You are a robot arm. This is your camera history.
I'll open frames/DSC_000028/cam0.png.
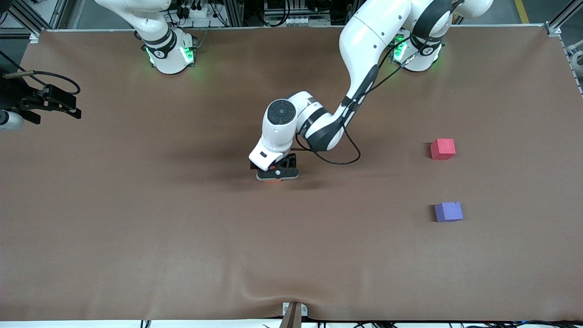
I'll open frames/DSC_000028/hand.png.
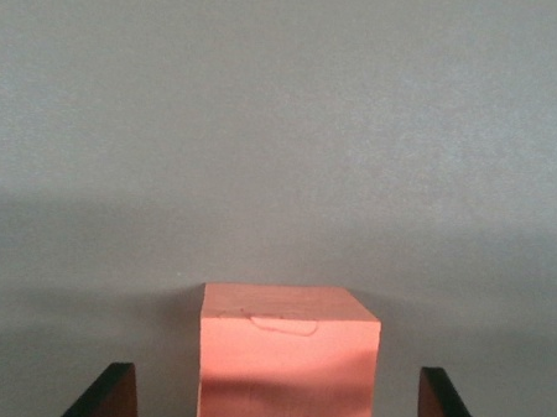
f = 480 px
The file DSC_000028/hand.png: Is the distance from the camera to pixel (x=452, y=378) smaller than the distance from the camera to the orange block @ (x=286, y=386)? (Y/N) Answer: N
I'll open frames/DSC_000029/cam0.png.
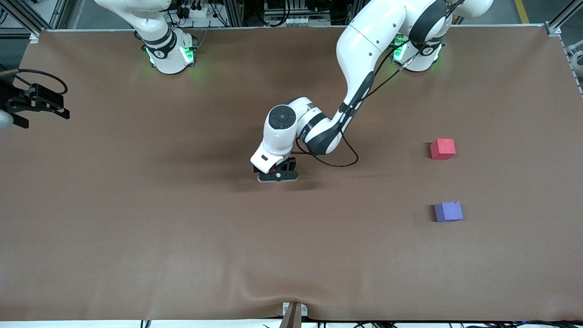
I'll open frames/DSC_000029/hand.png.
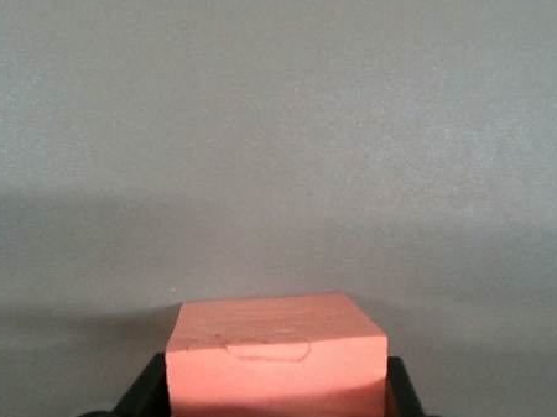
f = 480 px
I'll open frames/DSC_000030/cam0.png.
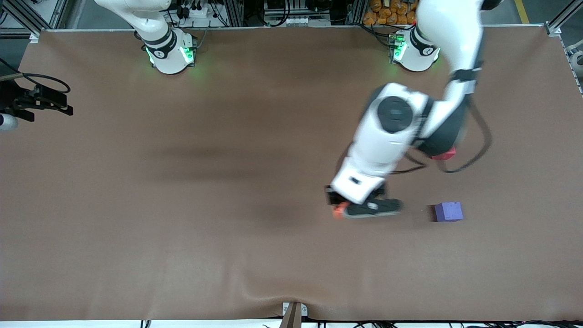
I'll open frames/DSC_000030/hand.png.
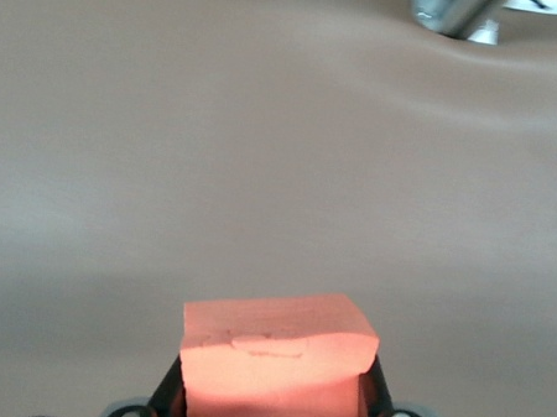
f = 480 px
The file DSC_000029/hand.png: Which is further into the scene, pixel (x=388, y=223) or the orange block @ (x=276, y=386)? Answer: pixel (x=388, y=223)
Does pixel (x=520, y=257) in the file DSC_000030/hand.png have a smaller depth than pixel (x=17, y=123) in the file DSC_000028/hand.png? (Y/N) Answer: N
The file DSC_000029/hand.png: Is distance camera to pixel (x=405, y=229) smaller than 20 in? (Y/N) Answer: Y
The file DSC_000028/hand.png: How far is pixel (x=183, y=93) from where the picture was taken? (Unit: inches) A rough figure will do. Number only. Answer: 8
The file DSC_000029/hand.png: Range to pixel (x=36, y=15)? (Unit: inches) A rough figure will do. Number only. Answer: 7
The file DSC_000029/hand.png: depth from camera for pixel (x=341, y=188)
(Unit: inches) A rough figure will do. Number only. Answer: 7
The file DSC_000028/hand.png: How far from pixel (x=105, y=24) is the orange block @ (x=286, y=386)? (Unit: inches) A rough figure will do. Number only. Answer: 6
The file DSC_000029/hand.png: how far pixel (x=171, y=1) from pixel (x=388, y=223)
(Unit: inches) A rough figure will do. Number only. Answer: 4
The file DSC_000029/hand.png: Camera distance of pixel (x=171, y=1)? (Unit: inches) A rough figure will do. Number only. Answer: 7
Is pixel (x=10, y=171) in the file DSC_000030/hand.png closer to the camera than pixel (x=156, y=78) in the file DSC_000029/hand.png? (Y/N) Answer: N
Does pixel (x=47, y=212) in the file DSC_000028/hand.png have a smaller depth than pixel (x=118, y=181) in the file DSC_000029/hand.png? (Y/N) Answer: N
